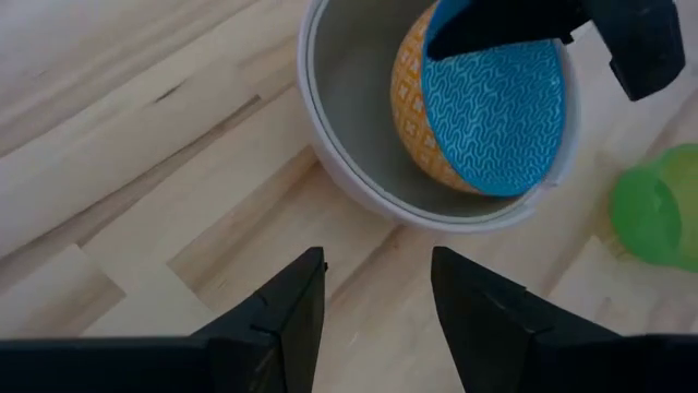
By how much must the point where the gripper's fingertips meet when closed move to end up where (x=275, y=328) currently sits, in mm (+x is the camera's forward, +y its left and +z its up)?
(-50, 23, -3)

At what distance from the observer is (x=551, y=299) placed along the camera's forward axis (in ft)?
1.006

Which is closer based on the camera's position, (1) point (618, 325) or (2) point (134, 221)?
(2) point (134, 221)

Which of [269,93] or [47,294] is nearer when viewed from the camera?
[47,294]

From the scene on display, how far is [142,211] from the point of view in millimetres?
231

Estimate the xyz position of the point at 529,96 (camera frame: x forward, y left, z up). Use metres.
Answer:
(0.217, -0.110, 0.064)

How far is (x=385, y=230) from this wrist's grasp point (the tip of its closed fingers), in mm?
166

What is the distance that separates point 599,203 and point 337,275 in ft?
0.880

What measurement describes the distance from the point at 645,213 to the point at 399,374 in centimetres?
26.7

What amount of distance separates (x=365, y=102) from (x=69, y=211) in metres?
0.213

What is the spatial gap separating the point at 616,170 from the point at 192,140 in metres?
0.394

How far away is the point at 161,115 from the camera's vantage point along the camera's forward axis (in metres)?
0.244

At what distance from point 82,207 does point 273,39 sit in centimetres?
17.9

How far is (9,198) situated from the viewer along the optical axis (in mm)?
213

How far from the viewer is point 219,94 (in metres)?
0.257

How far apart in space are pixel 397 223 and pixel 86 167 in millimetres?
218

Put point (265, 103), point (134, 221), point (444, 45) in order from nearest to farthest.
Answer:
point (444, 45) → point (134, 221) → point (265, 103)

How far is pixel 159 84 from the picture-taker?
0.811ft

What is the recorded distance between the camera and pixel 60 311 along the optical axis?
8.30 inches

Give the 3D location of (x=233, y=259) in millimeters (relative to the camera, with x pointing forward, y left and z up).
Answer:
(242, 81, -41)

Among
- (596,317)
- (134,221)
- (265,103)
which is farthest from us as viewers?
(596,317)

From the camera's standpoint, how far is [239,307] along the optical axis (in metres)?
0.067

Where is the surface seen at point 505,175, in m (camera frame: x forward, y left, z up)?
(0.207, -0.090, 0.014)

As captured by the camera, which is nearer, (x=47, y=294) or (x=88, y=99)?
(x=47, y=294)

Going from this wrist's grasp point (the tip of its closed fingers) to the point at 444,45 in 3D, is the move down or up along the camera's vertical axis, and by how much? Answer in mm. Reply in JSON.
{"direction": "up", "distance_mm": 108}

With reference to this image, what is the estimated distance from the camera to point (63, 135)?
0.226 m

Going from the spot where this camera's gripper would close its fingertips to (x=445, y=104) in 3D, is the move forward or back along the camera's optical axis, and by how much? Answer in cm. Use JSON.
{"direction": "forward", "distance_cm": 9.5}
